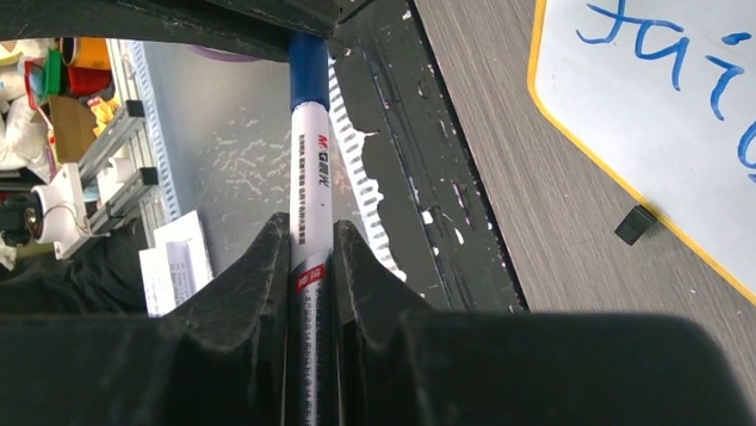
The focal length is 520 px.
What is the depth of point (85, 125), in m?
2.81
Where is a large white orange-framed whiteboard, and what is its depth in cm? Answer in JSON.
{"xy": [682, 81], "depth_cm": 22.4}
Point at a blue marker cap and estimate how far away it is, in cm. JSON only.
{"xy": [307, 50], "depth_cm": 14.8}
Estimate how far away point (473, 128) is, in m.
0.41
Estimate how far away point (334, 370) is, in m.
0.10
